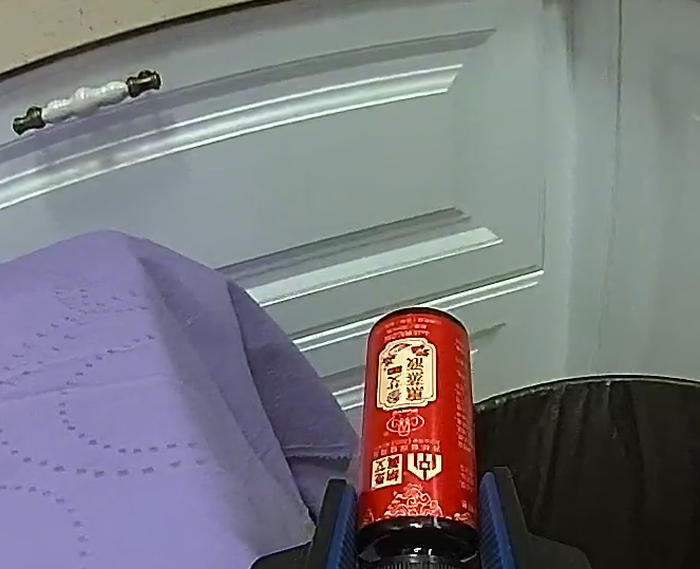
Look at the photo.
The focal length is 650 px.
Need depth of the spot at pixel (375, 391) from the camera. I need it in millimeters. about 131 millimeters
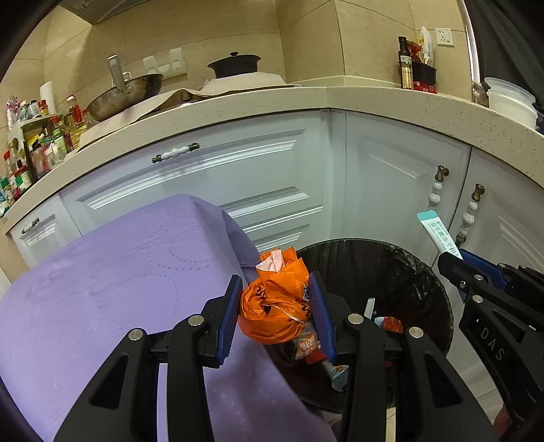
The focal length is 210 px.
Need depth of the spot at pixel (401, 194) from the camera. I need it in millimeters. about 376 millimeters
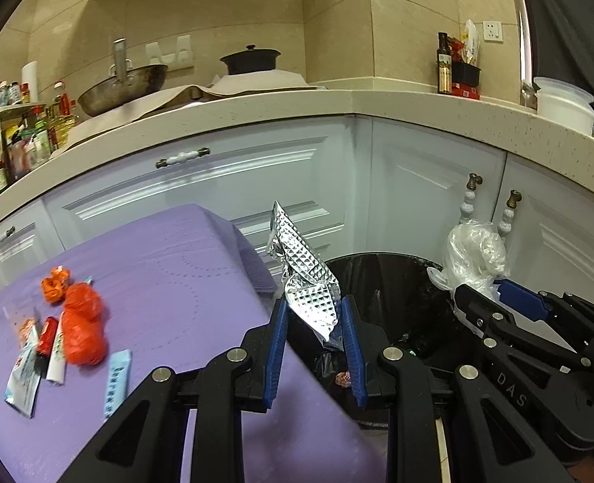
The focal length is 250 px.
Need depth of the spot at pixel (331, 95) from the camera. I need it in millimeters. about 505 millimeters
